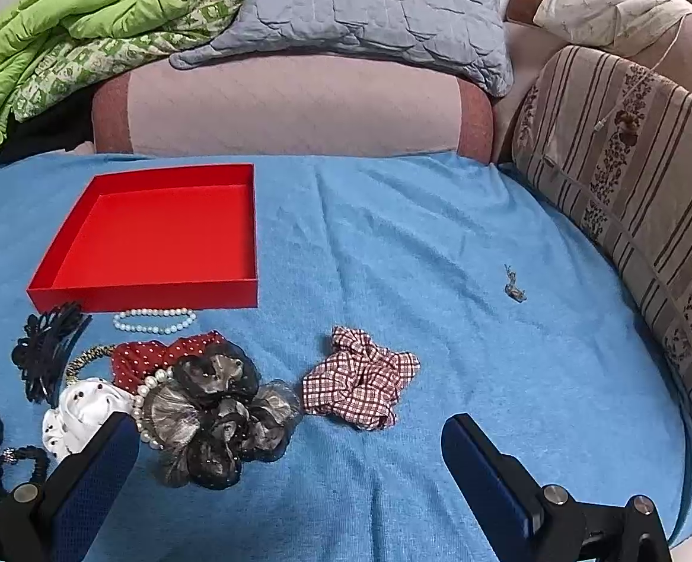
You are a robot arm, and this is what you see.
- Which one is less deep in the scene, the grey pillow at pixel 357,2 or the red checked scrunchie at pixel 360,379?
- The red checked scrunchie, I think.
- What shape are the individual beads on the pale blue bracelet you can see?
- The beads are round.
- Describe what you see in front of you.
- I see a blue cloth with an open red box, several scrunchies, beaded bands and a black hair clip on it, with cushions and folded bedding behind and my two gripper fingers in the foreground.
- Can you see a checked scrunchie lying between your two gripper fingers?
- Yes, a checked scrunchie is lying on the cloth between my gripper fingers.
